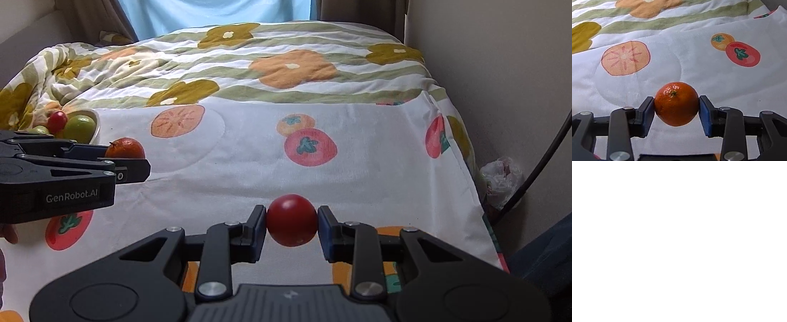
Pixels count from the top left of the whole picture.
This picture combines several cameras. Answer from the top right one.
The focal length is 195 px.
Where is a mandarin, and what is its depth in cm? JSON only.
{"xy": [676, 104], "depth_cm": 13.7}
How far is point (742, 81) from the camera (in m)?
0.275
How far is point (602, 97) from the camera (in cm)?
25.4
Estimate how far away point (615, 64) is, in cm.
30.2
